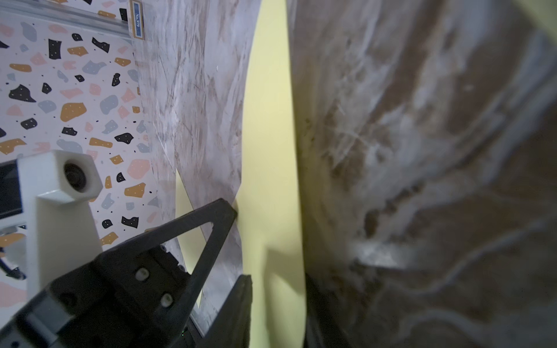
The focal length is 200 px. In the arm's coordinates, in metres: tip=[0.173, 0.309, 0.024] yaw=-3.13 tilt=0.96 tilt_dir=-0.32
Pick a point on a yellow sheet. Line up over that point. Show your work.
Yellow sheet: at (260, 208)
Going straight down, the gripper lands at: (294, 273)
Error right in the image ≈ -0.027 m
Error up in the image ≈ 0.026 m
Image right, in the arm's axes = (cos(yaw), sin(yaw)) = (cos(-3.13), sin(-3.13)) = (-1.000, -0.012)
Image up, in the arm's axes = (-sin(yaw), cos(yaw)) = (0.012, -1.000)
Move = error right * image right + error up * image up = -0.027 * (-1.000, -0.012) + 0.026 * (0.012, -1.000) = (0.027, -0.026) m
Goal = tip + move = (0.173, 0.309) + (0.027, -0.026) = (0.200, 0.283) m
Distance to move = sqrt(0.027^2 + (-0.026)^2) = 0.037 m
Lined up to begin with (within 0.02 m)? 0.037 >= 0.02, so no
